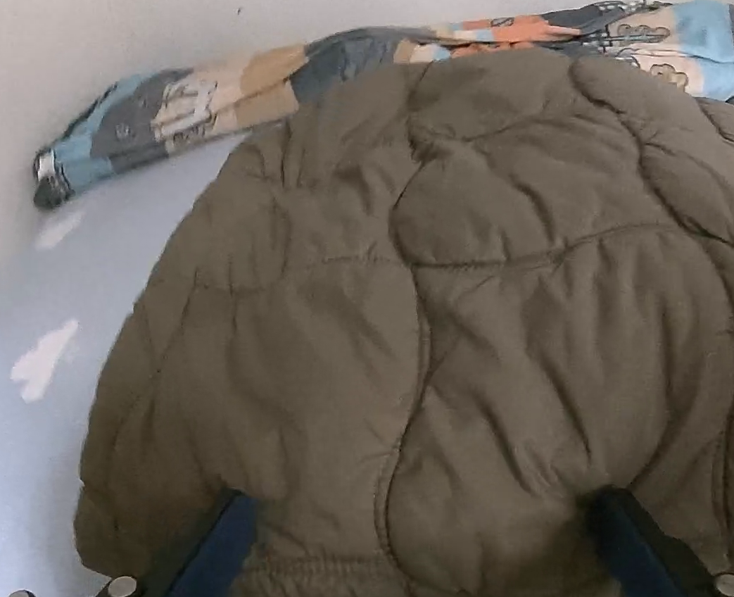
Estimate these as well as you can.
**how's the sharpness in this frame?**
A bit soft and grainy

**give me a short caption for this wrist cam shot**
Gripper over a brown quilted garment

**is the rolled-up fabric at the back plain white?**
No, it's multicoloured and patterned

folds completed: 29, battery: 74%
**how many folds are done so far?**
29 folds

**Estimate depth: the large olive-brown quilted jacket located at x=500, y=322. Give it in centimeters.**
Roughly 11.2cm.

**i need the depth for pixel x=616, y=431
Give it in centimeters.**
Roughly 8.7cm.

